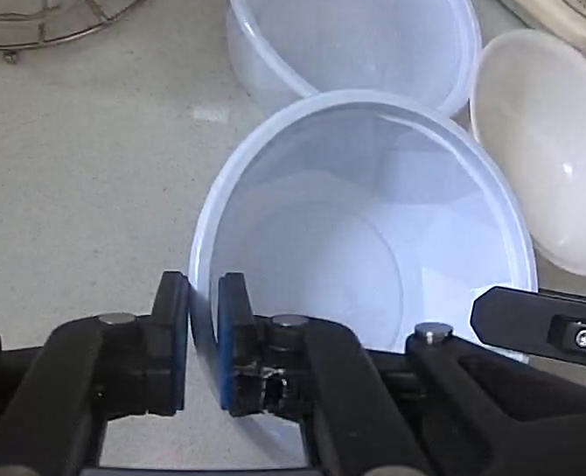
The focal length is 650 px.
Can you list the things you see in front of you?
Two translucent plastic bowls, a white bowl, a wire rack, black gripper parts
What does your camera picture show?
Black gripper fingers are at the rim of a translucent plastic bowl on a light speckled counter, with another plastic bowl, a white bowl and part of a wire rack nearby.
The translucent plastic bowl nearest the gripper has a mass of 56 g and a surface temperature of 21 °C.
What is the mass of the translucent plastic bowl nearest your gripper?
The bowl nearest my gripper has a mass of 56 g.
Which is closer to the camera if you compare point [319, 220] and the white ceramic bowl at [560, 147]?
point [319, 220]
